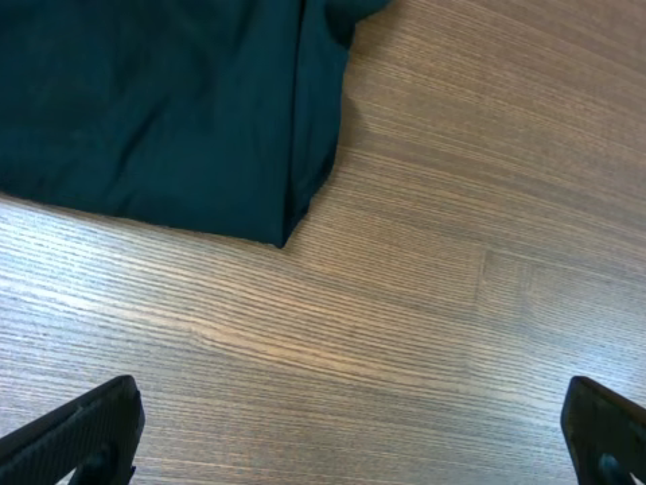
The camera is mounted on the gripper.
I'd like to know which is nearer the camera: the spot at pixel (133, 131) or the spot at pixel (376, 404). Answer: The spot at pixel (133, 131).
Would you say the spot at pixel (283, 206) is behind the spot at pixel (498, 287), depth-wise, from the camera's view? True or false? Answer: False.
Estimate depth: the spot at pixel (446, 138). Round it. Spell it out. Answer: Twenty-nine centimetres.
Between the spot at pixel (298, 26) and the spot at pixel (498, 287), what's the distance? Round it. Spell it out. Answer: Twenty centimetres.
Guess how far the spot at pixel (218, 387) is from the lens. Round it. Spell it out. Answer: Twenty-four centimetres.
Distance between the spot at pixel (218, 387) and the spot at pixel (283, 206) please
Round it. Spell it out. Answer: Ten centimetres.
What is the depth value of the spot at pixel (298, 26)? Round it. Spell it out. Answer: Twenty-two centimetres.
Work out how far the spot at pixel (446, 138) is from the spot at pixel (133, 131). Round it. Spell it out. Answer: Nineteen centimetres.
